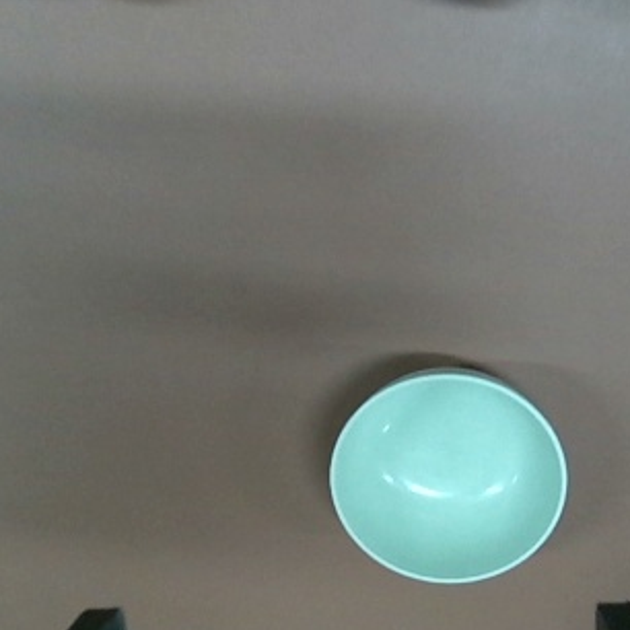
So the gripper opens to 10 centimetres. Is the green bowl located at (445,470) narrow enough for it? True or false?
false
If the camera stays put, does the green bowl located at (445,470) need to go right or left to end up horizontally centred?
left
